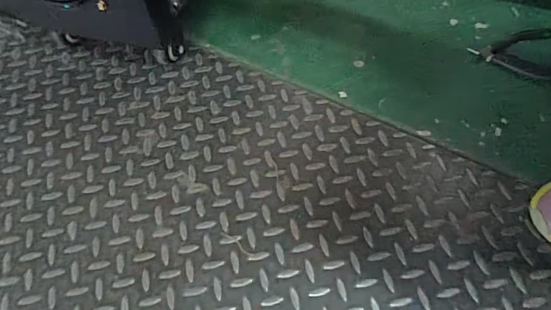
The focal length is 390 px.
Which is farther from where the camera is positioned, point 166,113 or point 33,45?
point 33,45

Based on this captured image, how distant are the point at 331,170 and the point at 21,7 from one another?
0.540 m

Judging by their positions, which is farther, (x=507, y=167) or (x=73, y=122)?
(x=73, y=122)

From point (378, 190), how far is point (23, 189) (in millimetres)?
543

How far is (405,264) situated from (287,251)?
15.8 cm

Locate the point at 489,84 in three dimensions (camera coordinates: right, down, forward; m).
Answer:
(0.368, -0.120, 0.654)

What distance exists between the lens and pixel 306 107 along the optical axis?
0.662 m

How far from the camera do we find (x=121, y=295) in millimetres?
529

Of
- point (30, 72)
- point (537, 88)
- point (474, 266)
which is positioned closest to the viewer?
point (474, 266)

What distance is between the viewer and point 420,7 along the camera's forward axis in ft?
2.545

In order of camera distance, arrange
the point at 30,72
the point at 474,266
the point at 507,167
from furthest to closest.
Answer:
the point at 30,72, the point at 507,167, the point at 474,266

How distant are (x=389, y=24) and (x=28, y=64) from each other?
2.310 feet

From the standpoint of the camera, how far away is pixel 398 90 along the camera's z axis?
668mm

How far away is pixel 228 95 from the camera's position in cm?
69.4

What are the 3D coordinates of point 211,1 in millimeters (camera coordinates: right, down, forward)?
(-130, -315, 807)

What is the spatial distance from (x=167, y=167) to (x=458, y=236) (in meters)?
0.440

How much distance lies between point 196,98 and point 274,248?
308mm

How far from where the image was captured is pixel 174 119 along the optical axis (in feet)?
2.221

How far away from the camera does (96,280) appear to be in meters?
0.542

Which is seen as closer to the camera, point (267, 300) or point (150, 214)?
point (267, 300)

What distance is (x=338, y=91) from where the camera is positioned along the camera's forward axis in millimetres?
683

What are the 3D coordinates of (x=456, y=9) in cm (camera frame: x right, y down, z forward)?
(36.4, -29.2, 76.4)

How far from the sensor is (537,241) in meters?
0.509
